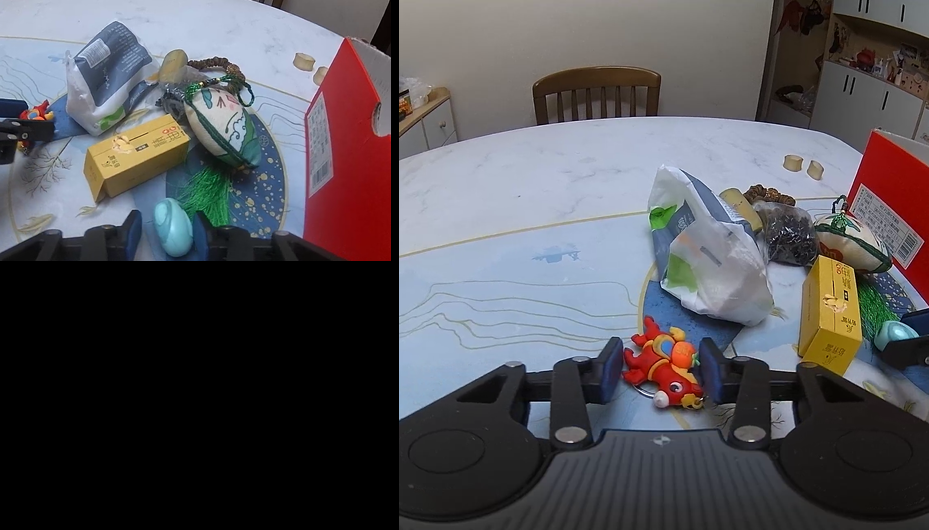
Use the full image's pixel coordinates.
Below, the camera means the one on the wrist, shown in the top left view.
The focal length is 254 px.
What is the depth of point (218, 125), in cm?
16.2
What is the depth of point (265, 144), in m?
0.215
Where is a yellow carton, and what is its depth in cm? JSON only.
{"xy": [136, 156], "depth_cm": 16.4}
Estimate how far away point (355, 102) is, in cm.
13.7
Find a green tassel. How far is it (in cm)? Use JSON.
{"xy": [222, 129], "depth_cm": 16.1}
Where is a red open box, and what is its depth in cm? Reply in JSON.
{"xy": [351, 170], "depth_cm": 12.8}
